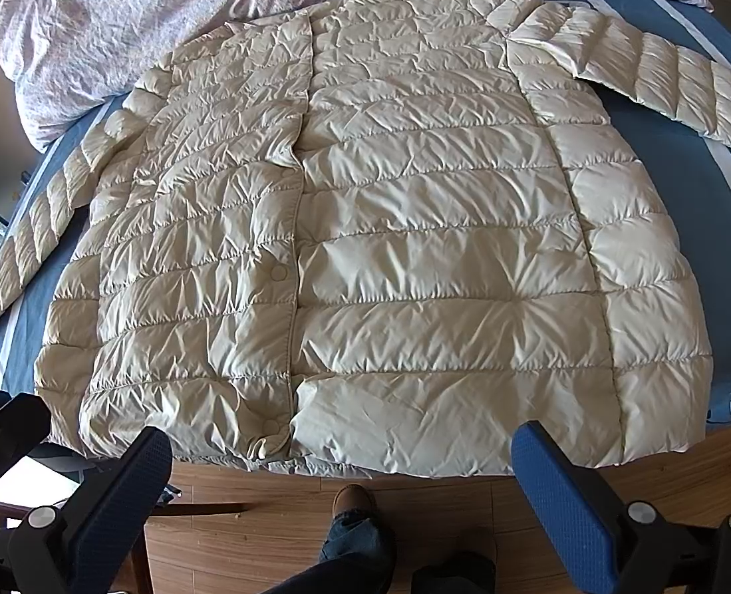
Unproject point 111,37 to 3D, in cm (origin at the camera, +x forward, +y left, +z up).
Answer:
(52.3, 44.6, 47.6)

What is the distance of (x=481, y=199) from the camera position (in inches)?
9.58

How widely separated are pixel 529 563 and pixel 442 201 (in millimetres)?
743

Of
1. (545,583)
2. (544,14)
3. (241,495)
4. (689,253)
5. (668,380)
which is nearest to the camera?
(668,380)

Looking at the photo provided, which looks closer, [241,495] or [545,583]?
[545,583]

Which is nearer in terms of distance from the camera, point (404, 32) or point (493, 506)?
point (404, 32)

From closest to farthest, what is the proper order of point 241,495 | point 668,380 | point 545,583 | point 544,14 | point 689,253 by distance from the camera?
1. point 668,380
2. point 689,253
3. point 544,14
4. point 545,583
5. point 241,495

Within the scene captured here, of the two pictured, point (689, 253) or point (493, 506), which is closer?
point (689, 253)

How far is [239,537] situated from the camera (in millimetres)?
767

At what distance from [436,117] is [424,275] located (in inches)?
5.25

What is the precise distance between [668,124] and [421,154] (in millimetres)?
245

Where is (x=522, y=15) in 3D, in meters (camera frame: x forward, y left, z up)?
(0.331, -0.168, 0.293)

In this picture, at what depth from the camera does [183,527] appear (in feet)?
2.622

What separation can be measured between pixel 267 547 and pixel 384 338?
0.770 meters

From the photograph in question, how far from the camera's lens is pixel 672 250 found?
0.198 meters

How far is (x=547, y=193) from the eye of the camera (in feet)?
0.774

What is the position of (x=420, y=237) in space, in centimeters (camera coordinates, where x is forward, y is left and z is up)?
(23.9, -3.3, 3.5)

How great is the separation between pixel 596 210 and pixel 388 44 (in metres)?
0.246

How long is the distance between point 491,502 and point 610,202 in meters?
0.673

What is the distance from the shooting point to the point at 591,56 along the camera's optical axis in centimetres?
28.5

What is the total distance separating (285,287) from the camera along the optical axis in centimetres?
24.5

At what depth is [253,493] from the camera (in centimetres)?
80.5

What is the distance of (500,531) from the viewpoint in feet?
2.216
